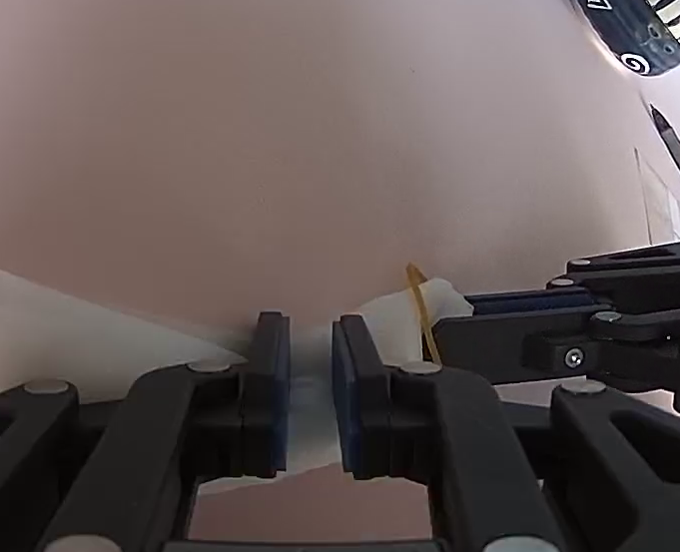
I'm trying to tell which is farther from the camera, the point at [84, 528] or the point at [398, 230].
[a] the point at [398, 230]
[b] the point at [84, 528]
a
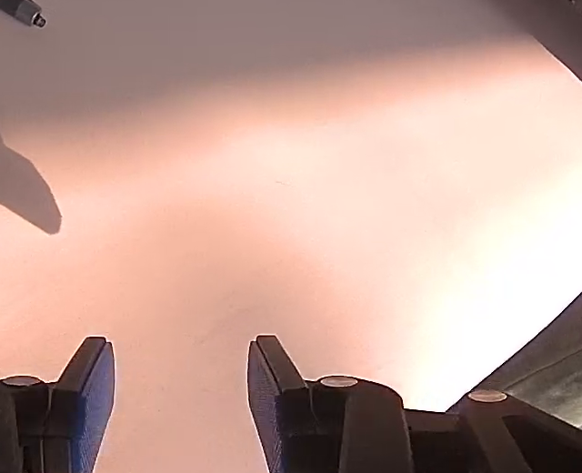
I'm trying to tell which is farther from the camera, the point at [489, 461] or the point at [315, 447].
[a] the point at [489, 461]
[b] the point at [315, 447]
b
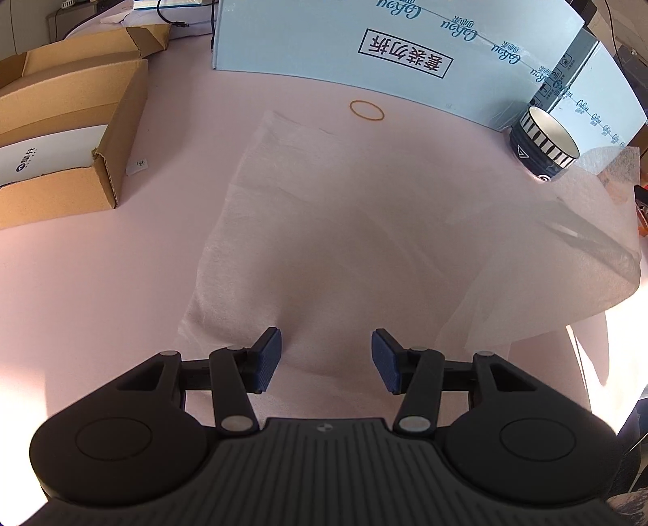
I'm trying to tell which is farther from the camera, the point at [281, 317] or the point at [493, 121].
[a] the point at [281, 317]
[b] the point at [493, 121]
b
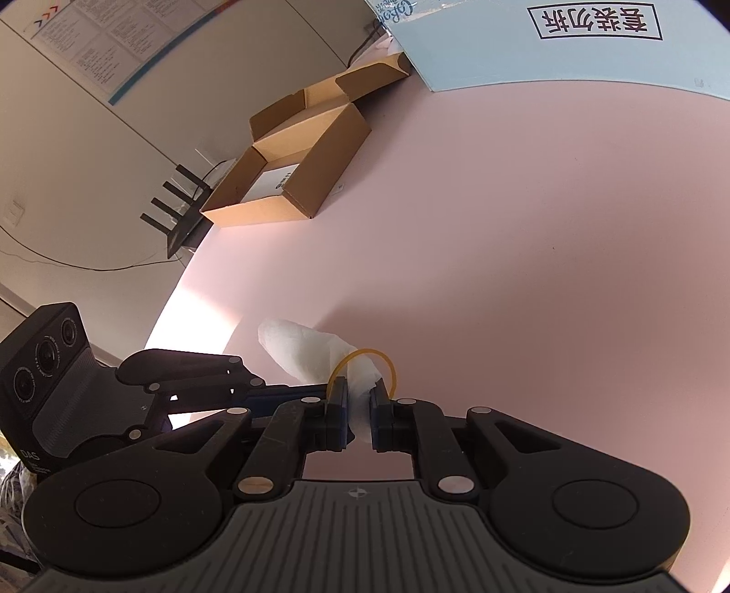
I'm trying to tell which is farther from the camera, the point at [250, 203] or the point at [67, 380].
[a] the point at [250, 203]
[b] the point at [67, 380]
a
